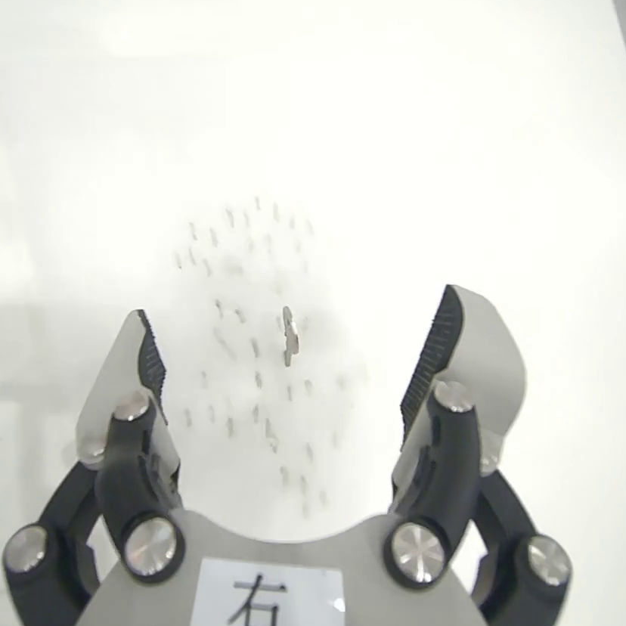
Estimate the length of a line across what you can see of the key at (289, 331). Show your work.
Physical size ~ 2.3 cm
Edges: (289, 308), (291, 359)
Size in the image = sqrt((291 - 289)**2 + (359 - 308)**2) = 51 px
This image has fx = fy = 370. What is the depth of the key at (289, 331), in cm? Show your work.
Depth = focal length * physical size / size in the image = 370 * 2.3 / 51 = 16.7 cm
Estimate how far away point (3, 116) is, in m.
0.134
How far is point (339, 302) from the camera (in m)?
0.173
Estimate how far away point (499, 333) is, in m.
0.089
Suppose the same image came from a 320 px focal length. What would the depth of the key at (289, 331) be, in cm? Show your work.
Depth = focal length * physical size / size in the image = 320 * 2.3 / 51 = 14.4 cm
